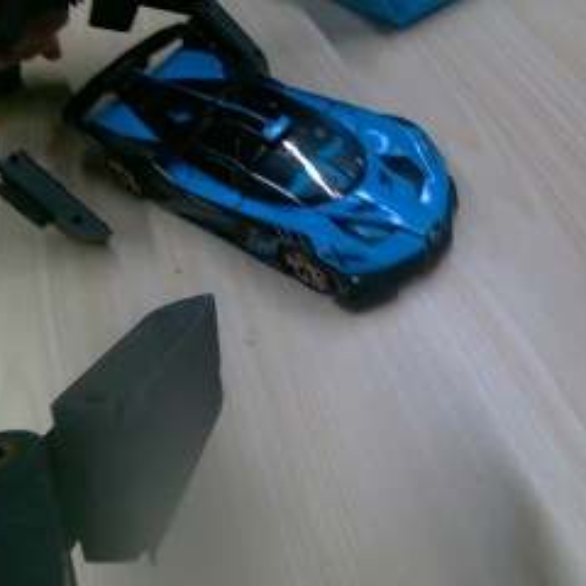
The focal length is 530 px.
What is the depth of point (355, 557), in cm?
13.8
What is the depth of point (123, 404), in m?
0.061
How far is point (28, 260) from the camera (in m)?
0.204
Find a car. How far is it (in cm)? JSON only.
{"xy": [308, 177], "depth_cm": 17.9}
